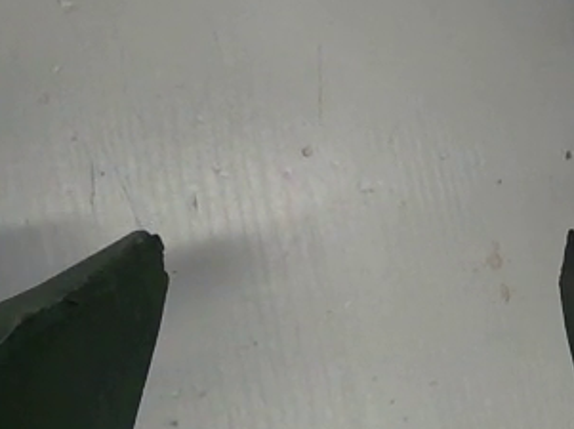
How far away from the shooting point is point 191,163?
0.732 feet

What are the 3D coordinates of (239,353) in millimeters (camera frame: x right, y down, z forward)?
(-14, 41, 228)

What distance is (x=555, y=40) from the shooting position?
0.912 feet

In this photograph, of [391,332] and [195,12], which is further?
[391,332]

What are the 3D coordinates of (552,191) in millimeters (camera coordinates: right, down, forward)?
(100, -8, 275)

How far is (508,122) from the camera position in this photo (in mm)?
268

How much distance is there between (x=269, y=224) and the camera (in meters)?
0.232

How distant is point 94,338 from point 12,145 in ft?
0.345

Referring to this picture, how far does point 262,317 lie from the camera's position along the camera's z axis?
231 mm

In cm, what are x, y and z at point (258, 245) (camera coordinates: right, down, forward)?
(-0.8, 0.9, 23.1)

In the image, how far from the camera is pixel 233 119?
0.228 metres

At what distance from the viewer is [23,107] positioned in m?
0.206

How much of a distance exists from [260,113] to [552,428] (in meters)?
0.158

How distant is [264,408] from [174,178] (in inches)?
2.92

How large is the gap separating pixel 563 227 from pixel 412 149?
7.2 centimetres

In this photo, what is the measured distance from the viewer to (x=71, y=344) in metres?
0.109

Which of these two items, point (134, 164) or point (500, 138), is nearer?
point (134, 164)

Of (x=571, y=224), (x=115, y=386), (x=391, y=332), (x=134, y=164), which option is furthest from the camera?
(x=571, y=224)

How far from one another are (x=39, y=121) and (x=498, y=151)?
15.5 centimetres

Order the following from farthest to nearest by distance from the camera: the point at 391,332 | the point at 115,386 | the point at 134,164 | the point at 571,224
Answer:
the point at 571,224, the point at 391,332, the point at 134,164, the point at 115,386

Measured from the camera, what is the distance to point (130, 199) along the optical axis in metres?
0.217

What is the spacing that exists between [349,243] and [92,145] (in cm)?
8.5

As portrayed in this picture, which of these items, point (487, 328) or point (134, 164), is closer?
point (134, 164)
